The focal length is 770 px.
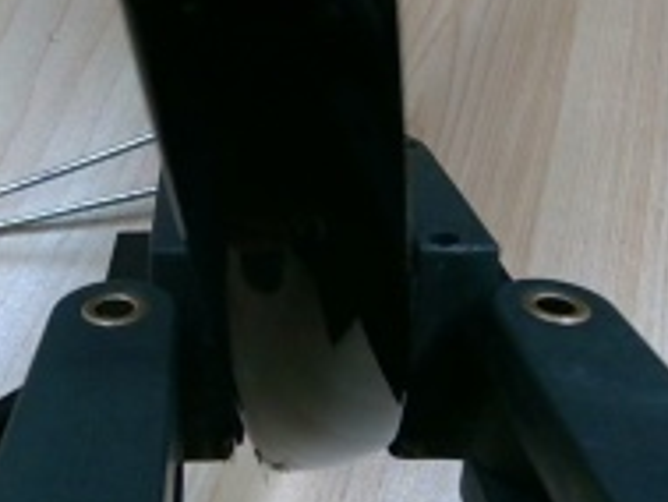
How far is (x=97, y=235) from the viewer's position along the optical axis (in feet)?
0.62

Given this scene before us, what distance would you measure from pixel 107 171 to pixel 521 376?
0.15 metres

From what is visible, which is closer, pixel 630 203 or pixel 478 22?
pixel 630 203

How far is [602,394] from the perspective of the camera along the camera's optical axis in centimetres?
7.0

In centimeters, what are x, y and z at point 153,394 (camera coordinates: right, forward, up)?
(-1.6, 6.6, -1.2)

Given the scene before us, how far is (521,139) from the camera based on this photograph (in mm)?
227

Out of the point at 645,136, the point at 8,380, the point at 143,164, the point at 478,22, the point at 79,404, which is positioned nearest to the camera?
the point at 79,404

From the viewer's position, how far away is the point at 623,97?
243 mm

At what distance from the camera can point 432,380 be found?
90mm

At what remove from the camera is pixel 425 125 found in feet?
0.74

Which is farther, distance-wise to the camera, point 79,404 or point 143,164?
point 143,164

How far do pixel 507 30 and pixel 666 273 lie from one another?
95 millimetres

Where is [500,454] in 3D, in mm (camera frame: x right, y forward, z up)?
(17, 84, -21)

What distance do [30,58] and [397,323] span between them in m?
0.18

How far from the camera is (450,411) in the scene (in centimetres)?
9.1

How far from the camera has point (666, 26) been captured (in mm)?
266

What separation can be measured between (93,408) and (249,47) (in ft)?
0.11

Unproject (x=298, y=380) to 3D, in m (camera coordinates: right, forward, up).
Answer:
(-0.004, 0.079, -0.013)

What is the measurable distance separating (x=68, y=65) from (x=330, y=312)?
0.18 metres

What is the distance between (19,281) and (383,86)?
14.4 centimetres

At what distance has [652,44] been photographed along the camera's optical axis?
0.26m

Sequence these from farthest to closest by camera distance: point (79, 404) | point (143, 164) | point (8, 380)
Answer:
point (143, 164) > point (8, 380) > point (79, 404)
